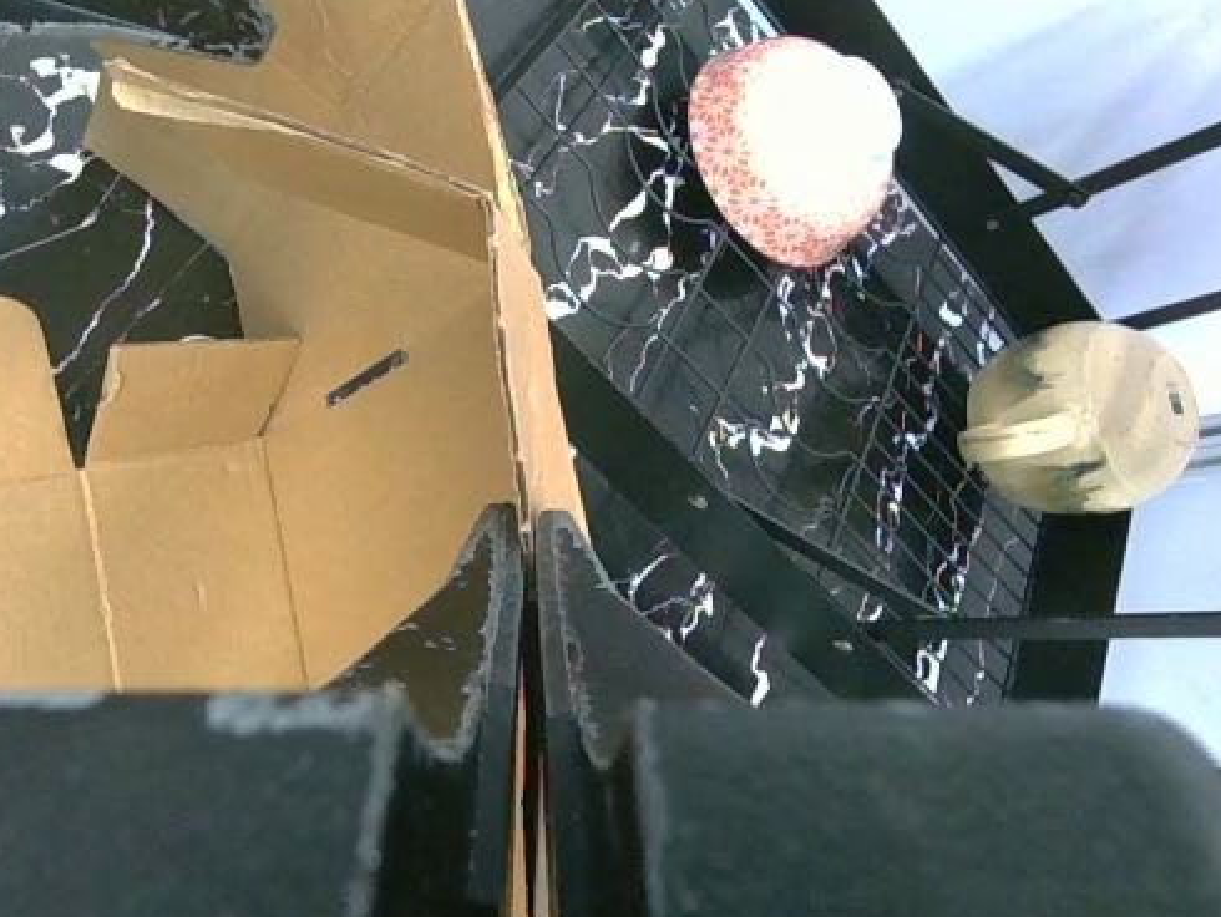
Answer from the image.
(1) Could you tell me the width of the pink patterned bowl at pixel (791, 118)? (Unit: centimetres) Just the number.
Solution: 10.8
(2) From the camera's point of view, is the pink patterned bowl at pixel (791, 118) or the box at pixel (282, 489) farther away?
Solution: pink patterned bowl
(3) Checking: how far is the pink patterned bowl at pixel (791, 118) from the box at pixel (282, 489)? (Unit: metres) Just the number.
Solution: 0.279
